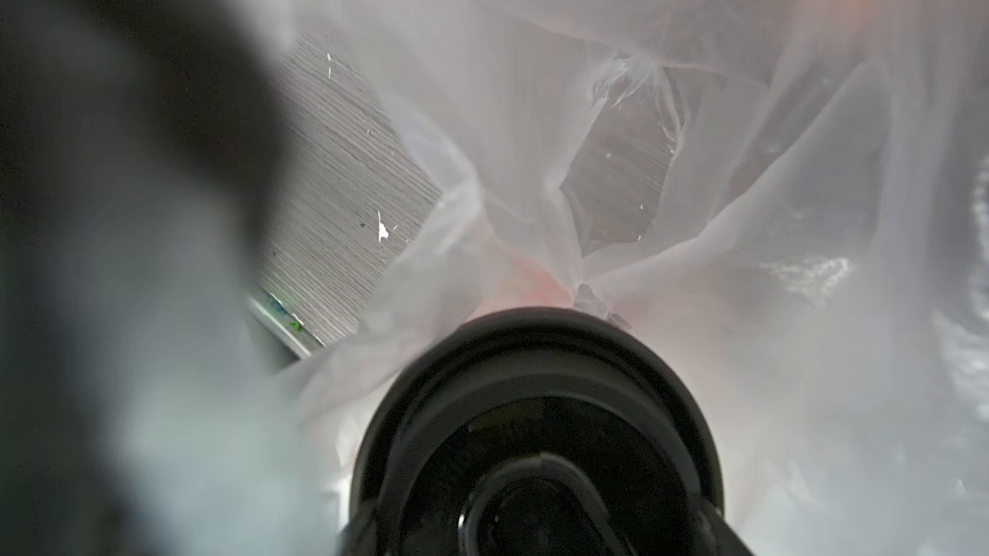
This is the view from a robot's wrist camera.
- the bag at (x=691, y=70) depth value: 24.0 cm
- Up or down in image to aim the fingers at the bag at (x=691, y=70): up
- L/R offset from the jaws to the bag at (x=691, y=70): right by 8.3 cm
